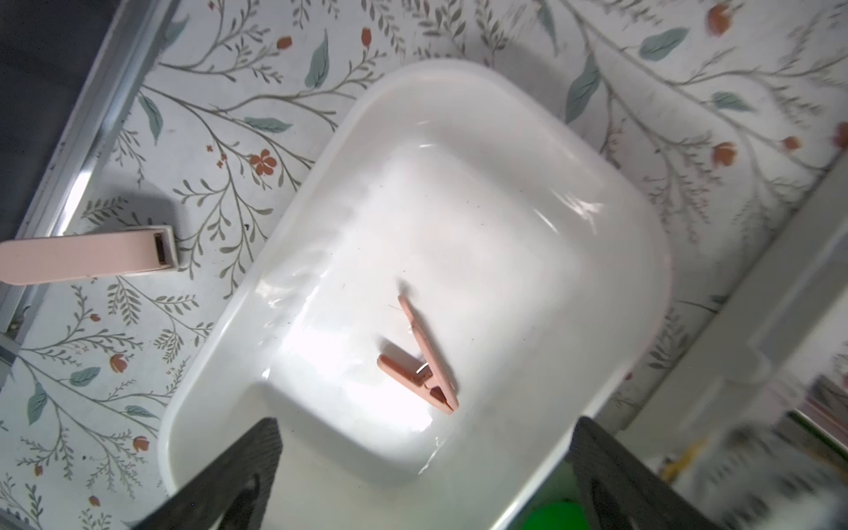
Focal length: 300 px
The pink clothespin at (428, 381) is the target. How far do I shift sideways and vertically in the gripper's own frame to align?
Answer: Right 0.3 cm, then down 5.9 cm
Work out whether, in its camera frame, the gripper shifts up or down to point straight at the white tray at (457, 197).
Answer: Up
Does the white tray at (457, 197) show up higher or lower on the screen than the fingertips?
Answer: Higher
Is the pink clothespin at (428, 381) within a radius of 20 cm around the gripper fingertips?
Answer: Yep
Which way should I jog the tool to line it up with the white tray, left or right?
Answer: Right
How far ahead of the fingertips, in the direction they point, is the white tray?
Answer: 12.1 cm
